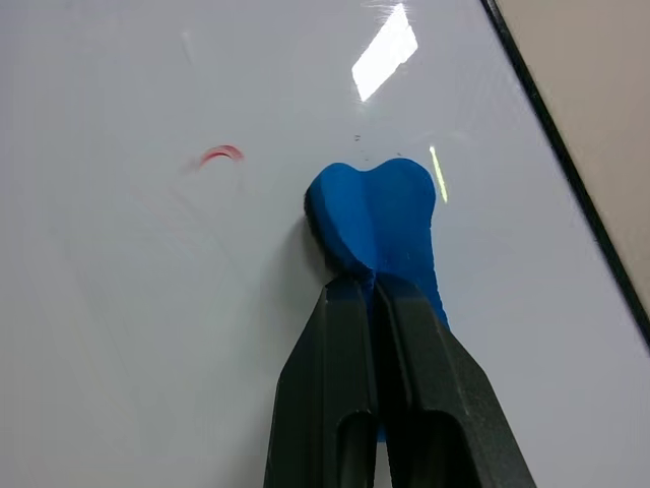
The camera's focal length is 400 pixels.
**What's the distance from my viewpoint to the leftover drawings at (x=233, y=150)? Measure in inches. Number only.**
4.8

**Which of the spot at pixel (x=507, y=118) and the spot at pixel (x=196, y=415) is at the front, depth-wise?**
spot at pixel (x=196, y=415)

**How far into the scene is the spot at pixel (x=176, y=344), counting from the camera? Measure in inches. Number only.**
4.1

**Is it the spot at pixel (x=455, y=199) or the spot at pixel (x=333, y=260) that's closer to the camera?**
spot at pixel (x=333, y=260)

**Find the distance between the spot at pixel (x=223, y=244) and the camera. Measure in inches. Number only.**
4.5

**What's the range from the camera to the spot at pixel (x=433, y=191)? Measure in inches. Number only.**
4.5

